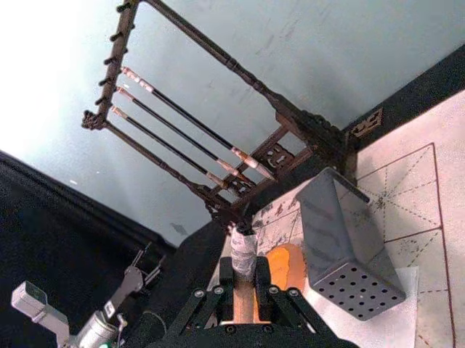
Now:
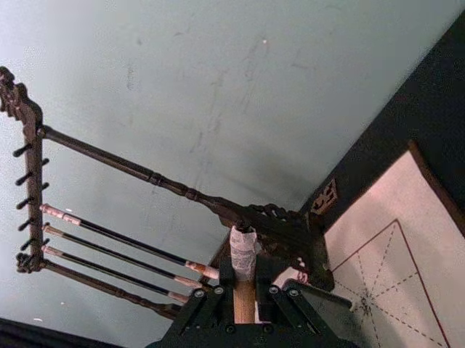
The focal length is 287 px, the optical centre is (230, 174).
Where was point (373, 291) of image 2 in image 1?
[391, 193]
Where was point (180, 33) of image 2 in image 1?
out of view
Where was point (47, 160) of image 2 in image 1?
[134, 25]
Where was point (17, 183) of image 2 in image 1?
[111, 39]
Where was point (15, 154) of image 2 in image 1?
[118, 10]
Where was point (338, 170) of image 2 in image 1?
[388, 102]
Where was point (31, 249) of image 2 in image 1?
[100, 107]
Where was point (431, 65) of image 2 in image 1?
out of view
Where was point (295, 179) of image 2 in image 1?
[343, 103]
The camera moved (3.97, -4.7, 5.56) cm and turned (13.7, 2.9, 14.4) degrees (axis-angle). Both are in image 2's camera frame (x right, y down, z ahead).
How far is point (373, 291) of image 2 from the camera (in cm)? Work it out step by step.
In image 1: (391, 193)
Lens distortion: small
Without the rotation = (391, 193) rotated by (-13.7, -2.9, -14.4) degrees = (385, 222)
Shift in y = 222 - 291 = -69 px
Pixels from centre = 222 - 174 = 48 px
Depth = (focal length * move down - pixels from centre * move ahead) / shift = (287 * (-4.7) - 48 * 5.56) / (-69) = (-1348.9 - 266.88) / (-69) = -1615.78 / (-69) = 23.4 cm
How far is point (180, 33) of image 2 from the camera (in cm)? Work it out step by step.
In image 1: out of view, so can't triangulate
Estimated depth: about 31.1 cm
